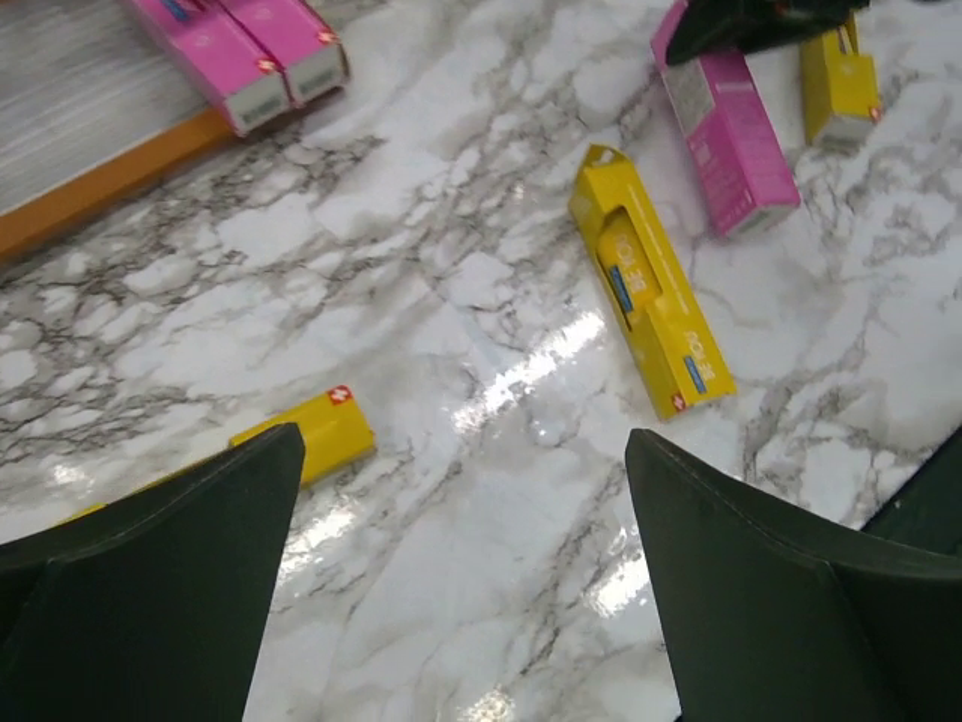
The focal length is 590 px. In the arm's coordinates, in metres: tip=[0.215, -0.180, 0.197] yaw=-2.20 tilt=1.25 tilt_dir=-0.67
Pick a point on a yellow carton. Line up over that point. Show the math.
Yellow carton: at (663, 324)
Spot straight below the gripper: (436, 524)
Gap right in the picture ≈ 0.124 m
Gap up in the picture ≈ 0.106 m
Picture right, in the arm's axes = (cos(yaw), sin(yaw)) = (cos(-2.20), sin(-2.20)) = (-0.589, -0.808)
Picture up, in the arm's axes = (-sin(yaw), cos(yaw)) = (0.808, -0.589)
Move = gap right × picture right + gap up × picture up = 0.124 × (-0.589, -0.808) + 0.106 × (0.808, -0.589) = (0.013, -0.163) m
Goal = tip + move = (0.215, -0.180) + (0.013, -0.163) = (0.228, -0.343) m
Distance to move = √(0.013² + (-0.163)²) = 0.164 m
Lined up already (within 0.02 m)? 0.164 ≥ 0.02, so no
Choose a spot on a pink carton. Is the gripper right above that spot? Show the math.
Pink carton: at (749, 188)
Spot straight below the gripper: (436, 524)
Gap right in the picture ≈ 0.179 m
Gap up in the picture ≈ 0.189 m
Picture right, in the arm's axes = (cos(yaw), sin(yaw)) = (cos(-2.20), sin(-2.20)) = (-0.589, -0.808)
Picture up, in the arm's axes = (-sin(yaw), cos(yaw)) = (0.808, -0.589)
Move = gap right × picture right + gap up × picture up = 0.179 × (-0.589, -0.808) + 0.189 × (0.808, -0.589) = (0.047, -0.256) m
Goal = tip + move = (0.215, -0.180) + (0.047, -0.256) = (0.262, -0.436) m
Distance to move = √(0.047² + (-0.256)²) = 0.260 m
Lined up (within 0.02 m)? 0.260 ≥ 0.02, so no
